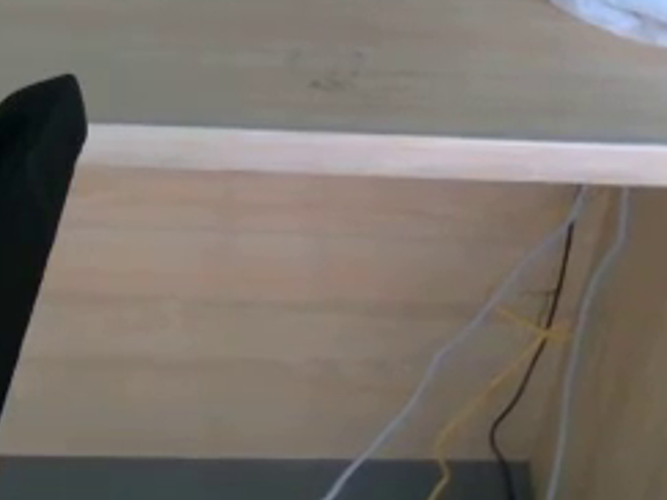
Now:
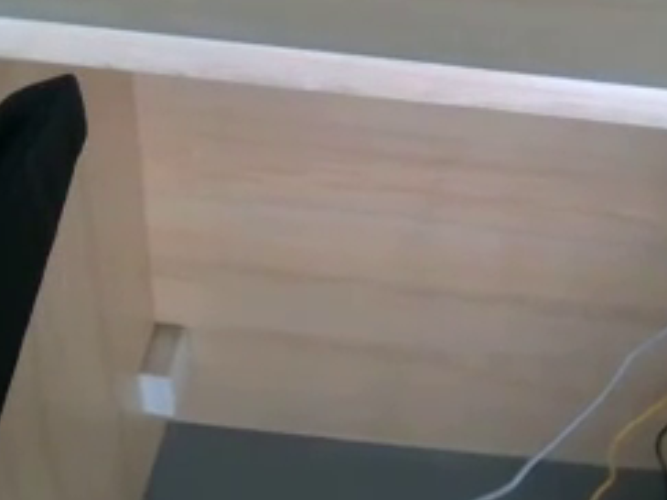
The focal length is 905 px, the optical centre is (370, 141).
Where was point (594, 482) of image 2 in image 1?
[431, 478]
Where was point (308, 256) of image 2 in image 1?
[106, 275]
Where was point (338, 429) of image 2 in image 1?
[174, 446]
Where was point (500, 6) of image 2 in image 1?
[25, 34]
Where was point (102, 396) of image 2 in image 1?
out of view
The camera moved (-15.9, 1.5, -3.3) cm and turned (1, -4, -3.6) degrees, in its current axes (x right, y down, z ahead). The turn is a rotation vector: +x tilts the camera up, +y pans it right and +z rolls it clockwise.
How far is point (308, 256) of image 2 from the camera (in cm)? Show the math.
Same point in image 1: (106, 275)
Lens distortion: small
Without the rotation = (106, 275) rotated by (-1, 4, 3.6) degrees = (164, 274)
Parallax in x = 164 - 308 = -144 px
Pixels from centre = 164 - 370 = -206 px
Depth = (focal length × move right - pixels from centre × move ahead) / parallax = (905 × (-15.9) - (-206) × (-3.3)) / (-144) = (-14389.5 - 679.8) / (-144) = -15069.3 / (-144) = 104.6 cm
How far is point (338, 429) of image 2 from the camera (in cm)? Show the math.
Same point in image 1: (174, 446)
Lens distortion: small
Without the rotation = (174, 446) rotated by (-1, 4, 3.6) degrees = (219, 449)
Parallax in x = 219 - 338 = -119 px
Pixels from centre = 219 - 370 = -151 px
Depth = (focal length × move right - pixels from centre × move ahead) / parallax = (905 × (-15.9) - (-151) × (-3.3)) / (-119) = (-14389.5 - 498.3) / (-119) = -14887.8 / (-119) = 125.1 cm
